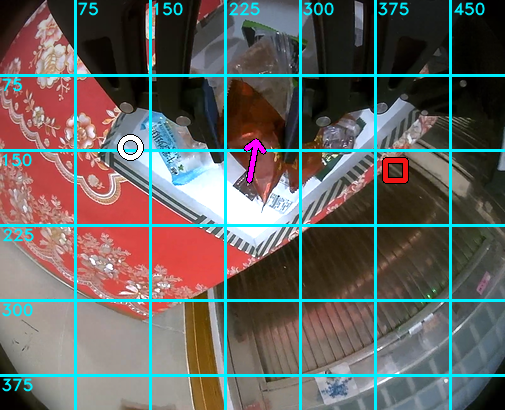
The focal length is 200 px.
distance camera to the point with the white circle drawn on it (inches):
6.6
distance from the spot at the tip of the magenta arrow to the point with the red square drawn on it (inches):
21.0
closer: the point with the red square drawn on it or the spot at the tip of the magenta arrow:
spot at the tip of the magenta arrow
